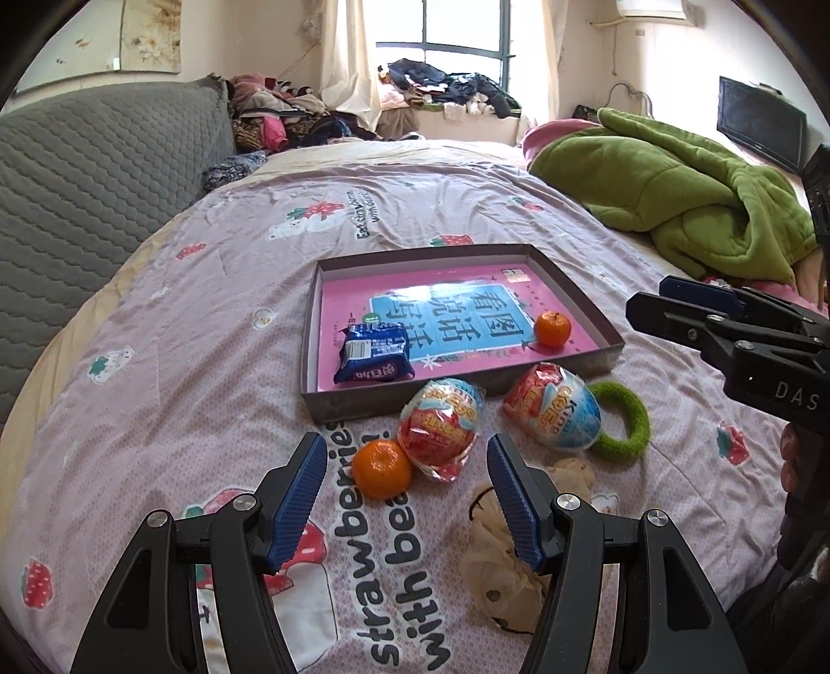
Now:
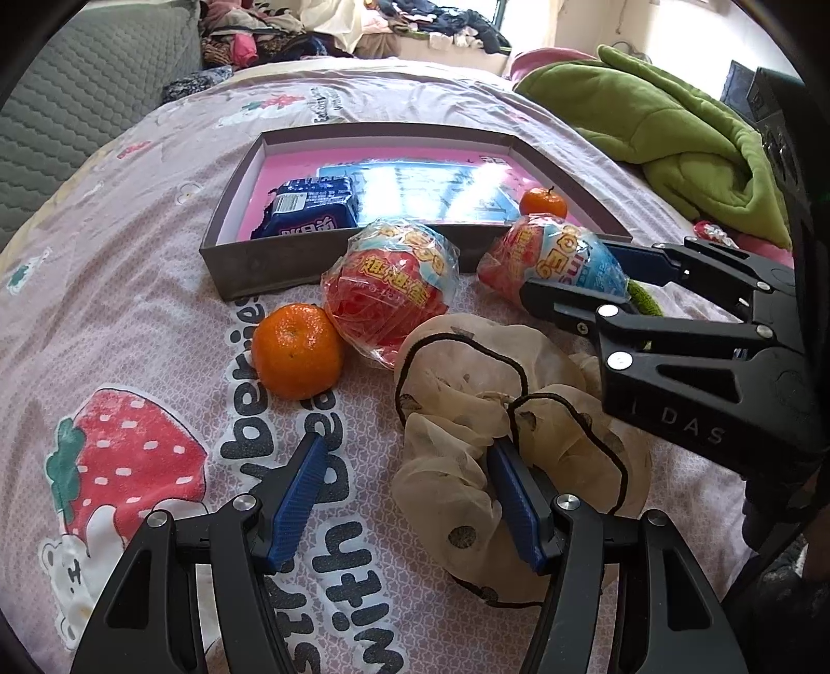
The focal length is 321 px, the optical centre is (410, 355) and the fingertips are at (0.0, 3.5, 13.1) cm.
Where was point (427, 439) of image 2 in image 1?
[479, 536]
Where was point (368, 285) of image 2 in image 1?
[428, 434]
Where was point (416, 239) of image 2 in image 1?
[455, 399]
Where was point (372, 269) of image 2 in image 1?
[430, 424]
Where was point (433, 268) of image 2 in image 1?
[467, 418]
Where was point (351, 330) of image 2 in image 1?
[418, 459]
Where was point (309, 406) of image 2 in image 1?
[391, 503]
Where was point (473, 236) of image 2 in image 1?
[496, 372]
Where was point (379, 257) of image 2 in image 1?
[434, 415]
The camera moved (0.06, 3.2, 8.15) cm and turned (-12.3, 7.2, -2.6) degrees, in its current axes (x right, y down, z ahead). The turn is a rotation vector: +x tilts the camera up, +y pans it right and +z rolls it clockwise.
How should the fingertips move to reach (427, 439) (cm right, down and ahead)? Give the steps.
Same point in image 1: (479, 536)
Lens distortion: too large to triangulate
Depth ≈ 9.9 cm
Right of the camera = (x - centre x) · depth / focal length = (427 - 410) · 9.9 / 321 = 0.5 cm
Down from the camera = (y - centre y) · depth / focal length = (439 - 355) · 9.9 / 321 = 2.6 cm
From the fingertips = (right, down, depth) - fingertips = (0.5, 2.6, 9.9) - (0.0, 3.5, 13.1) = (0.5, -0.9, -3.2) cm
Between the fingers? maybe
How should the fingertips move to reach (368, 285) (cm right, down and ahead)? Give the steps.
Same point in image 1: (428, 434)
Lens distortion: small
Corrected for the turn = (428, 434) rotated by (12.3, -7.2, 2.6) degrees = (386, 363)
Shift in y = 363 - 285 = 78 px
Pixels from centre = 363 - 355 = 8 px
Depth = (focal length · move down - pixels from centre · move ahead) / shift = (321 · 3.2 - 8 · 8.15) / 78 = (1027.2 - 65.2) / 78 = 962 / 78 = 12.3 cm
Right of the camera = (x - centre x) · depth / focal length = (368 - 410) · 12.3 / 321 = -1.6 cm
Down from the camera = (y - centre y) · depth / focal length = (285 - 355) · 12.3 / 321 = -2.7 cm
From the fingertips = (right, down, depth) - fingertips = (-1.6, -2.7, 12.3) - (0.0, 3.5, 13.1) = (-1.6, -6.2, -0.8) cm
Between the fingers? no
